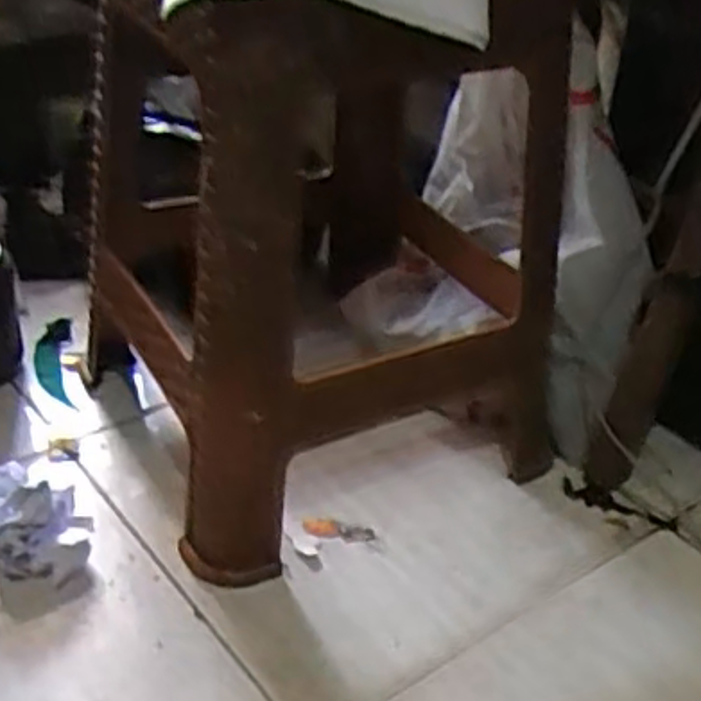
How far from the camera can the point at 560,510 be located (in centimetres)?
91.9

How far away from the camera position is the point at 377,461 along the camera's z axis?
98.1cm

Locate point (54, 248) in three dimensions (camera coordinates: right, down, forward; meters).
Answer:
(-0.376, -0.130, 1.276)

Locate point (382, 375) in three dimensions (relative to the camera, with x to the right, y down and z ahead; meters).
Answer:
(0.026, 0.020, 0.803)

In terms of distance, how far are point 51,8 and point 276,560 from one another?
3.053 ft

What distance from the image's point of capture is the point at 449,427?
1.020 m

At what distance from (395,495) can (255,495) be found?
0.556 ft

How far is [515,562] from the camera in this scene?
0.854 m

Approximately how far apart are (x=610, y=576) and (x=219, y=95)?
1.661ft

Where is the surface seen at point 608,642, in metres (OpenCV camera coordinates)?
(0.203, 0.230, 0.792)

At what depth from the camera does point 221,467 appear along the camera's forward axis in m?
0.795

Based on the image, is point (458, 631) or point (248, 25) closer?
point (248, 25)

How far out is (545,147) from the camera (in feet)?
2.500

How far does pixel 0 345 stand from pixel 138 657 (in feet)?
1.297

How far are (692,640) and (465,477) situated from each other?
0.245 metres

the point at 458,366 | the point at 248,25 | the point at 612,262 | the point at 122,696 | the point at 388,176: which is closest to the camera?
the point at 248,25

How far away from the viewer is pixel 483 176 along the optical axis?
40.75 inches

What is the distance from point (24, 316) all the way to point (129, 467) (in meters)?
0.293

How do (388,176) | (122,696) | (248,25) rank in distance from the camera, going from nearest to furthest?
(248,25), (122,696), (388,176)

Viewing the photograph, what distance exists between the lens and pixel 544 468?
0.961 meters

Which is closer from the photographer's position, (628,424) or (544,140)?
(544,140)

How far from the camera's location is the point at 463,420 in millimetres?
1032

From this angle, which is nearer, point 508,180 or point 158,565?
point 158,565
